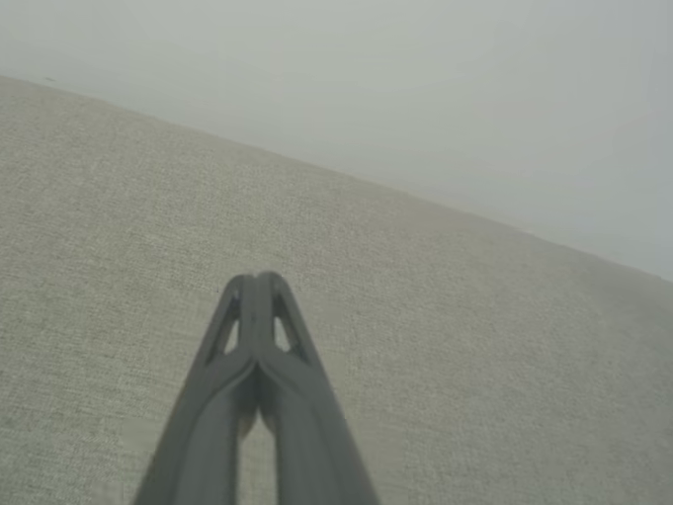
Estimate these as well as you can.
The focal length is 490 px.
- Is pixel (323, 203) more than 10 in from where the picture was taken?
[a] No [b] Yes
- b
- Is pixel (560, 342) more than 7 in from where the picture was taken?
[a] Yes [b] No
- a
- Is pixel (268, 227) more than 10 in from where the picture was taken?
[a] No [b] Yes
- b
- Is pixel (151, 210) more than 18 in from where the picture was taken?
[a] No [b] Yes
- a
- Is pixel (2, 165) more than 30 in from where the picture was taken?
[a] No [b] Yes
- a
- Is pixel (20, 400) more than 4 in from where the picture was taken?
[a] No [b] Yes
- b
